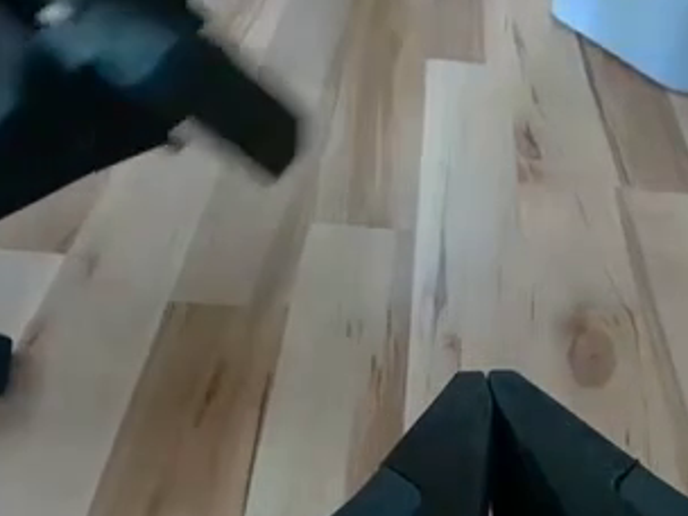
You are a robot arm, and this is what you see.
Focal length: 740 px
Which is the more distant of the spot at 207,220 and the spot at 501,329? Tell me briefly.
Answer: The farther one is the spot at 207,220.
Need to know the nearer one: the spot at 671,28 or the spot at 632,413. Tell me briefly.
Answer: That would be the spot at 632,413.
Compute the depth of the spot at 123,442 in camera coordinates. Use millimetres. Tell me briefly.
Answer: The spot at 123,442 sits about 230 mm away.
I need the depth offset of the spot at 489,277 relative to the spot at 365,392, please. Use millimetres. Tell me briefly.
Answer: It's 40 mm farther away.
